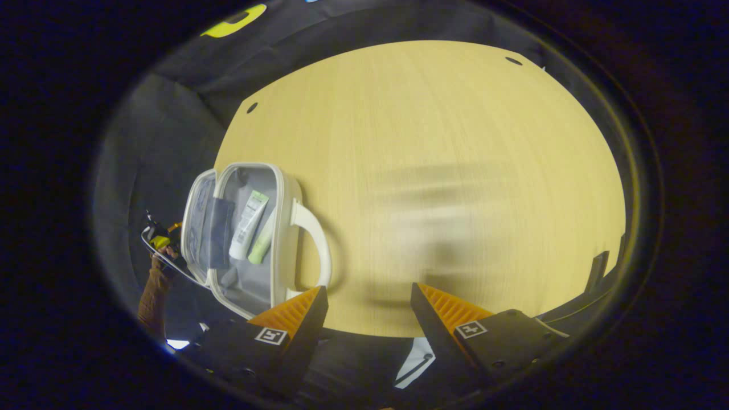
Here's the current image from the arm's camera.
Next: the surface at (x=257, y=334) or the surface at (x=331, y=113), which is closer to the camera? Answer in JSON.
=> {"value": "surface at (x=257, y=334)"}
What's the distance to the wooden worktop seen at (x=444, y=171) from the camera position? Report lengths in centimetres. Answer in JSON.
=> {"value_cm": 20.6}
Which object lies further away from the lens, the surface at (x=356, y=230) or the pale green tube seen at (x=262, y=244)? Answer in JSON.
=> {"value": "pale green tube seen at (x=262, y=244)"}
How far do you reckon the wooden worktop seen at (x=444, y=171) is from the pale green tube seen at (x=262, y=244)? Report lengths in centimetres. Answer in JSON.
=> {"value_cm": 29.9}
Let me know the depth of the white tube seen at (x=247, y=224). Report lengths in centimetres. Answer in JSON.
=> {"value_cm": 30.1}
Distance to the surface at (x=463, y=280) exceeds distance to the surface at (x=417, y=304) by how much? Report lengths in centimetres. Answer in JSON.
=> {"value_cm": 5.2}
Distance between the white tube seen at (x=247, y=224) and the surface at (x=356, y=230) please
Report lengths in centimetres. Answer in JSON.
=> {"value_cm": 21.0}
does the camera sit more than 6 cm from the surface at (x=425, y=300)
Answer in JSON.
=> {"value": true}
